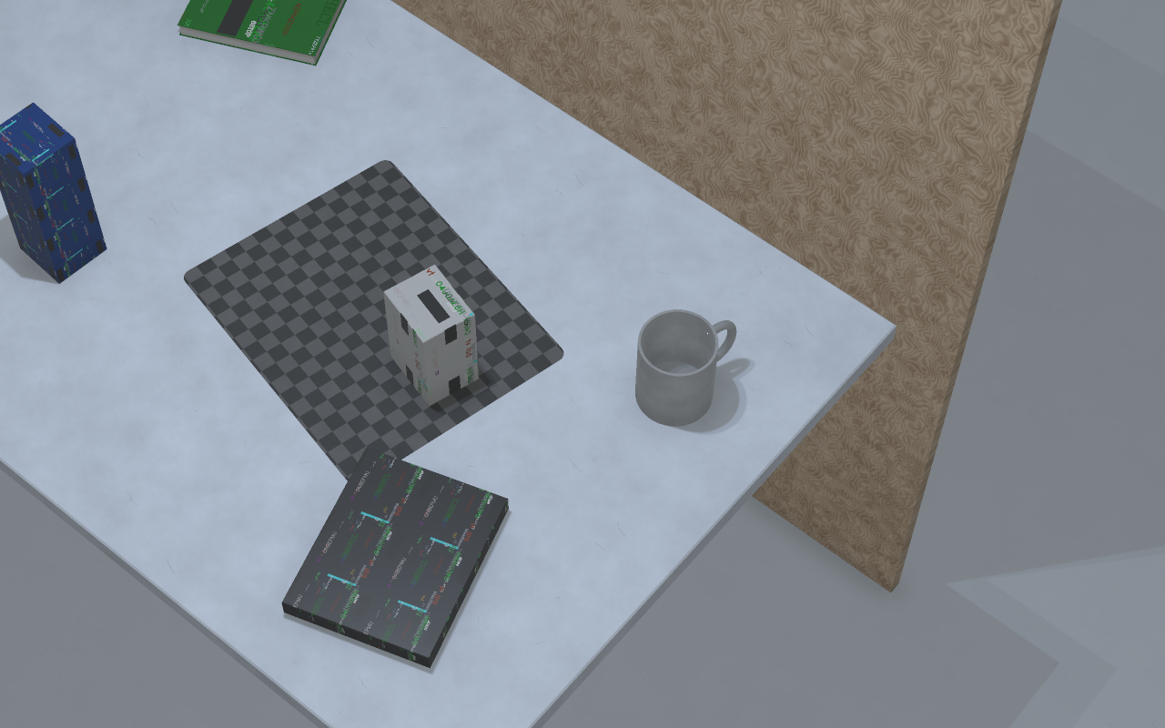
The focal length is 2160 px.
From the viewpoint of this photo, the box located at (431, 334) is 2.2 metres away.
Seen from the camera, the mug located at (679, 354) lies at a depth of 2.3 metres.
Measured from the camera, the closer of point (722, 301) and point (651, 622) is point (722, 301).
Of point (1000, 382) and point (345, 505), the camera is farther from point (1000, 382).
